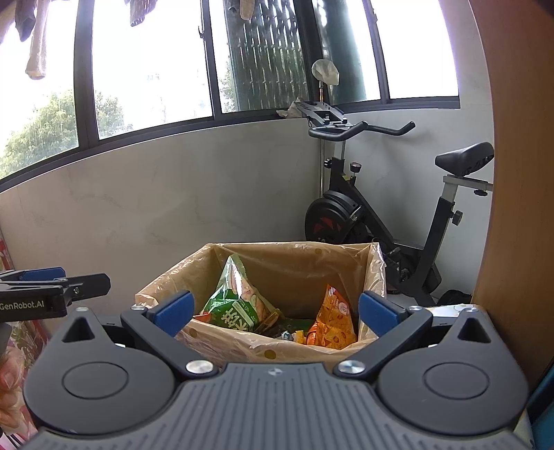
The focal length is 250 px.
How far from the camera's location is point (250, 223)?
1.470m

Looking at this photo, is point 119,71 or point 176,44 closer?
point 119,71

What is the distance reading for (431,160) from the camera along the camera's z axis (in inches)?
39.99

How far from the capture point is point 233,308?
0.342 meters

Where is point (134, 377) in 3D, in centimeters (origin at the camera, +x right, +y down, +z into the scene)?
(-3.4, 3.5, 4.8)

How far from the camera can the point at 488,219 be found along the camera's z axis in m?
0.807

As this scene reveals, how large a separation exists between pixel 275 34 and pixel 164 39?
0.824 metres

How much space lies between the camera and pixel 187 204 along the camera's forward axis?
1265mm

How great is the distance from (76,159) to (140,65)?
623 millimetres

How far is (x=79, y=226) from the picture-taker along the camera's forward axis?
0.989 meters

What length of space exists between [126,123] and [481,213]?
5.822 feet

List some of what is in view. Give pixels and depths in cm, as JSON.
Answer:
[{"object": "brown box", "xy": [267, 350], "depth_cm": 21.8}, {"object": "orange snack bag", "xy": [334, 322], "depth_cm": 31.2}, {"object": "green snack bag", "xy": [235, 305], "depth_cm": 34.7}]

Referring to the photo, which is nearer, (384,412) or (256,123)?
(384,412)

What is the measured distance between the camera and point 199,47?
121.5cm

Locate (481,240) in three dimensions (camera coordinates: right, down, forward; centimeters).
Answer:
(89.0, 4.7, 85.4)

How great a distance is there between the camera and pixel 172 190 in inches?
47.64

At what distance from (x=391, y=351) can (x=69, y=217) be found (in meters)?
1.358

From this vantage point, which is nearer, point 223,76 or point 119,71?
point 119,71
